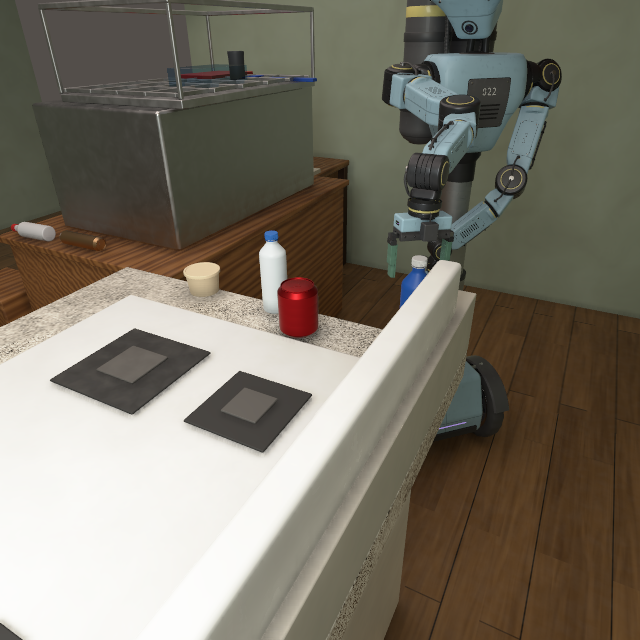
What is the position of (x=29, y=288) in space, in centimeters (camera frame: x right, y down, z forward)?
(-131.3, -14.2, 224.6)

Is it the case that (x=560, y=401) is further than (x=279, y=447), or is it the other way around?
(x=560, y=401)

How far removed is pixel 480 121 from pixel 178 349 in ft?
3.57

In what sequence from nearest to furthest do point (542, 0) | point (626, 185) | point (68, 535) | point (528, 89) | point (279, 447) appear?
point (68, 535) → point (279, 447) → point (528, 89) → point (542, 0) → point (626, 185)

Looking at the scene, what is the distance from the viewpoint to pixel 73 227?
2.17 metres

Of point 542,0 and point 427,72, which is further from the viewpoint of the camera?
point 542,0

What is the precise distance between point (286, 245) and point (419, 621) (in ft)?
5.42

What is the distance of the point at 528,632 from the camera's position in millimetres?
1502

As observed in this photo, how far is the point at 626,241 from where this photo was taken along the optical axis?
9.759ft

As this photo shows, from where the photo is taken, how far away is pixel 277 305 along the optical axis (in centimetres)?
133.2

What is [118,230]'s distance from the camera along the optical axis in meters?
2.04

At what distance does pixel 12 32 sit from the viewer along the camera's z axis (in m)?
4.47

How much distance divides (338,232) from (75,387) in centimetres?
212.7

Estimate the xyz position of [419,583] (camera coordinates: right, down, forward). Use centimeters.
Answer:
(32.9, 87.0, 164.1)

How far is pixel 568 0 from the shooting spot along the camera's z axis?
260.1cm

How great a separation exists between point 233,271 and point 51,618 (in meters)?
1.58

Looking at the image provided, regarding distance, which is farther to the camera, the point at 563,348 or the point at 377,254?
the point at 377,254

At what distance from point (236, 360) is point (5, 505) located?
49.8 cm

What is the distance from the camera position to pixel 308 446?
0.55 m

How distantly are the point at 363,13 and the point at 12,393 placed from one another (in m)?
3.06

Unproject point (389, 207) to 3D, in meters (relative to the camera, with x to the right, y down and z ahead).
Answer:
(0.502, -0.812, 3.588)

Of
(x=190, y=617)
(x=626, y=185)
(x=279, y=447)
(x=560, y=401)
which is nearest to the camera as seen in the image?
(x=190, y=617)

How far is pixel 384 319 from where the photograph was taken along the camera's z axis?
316.6 centimetres
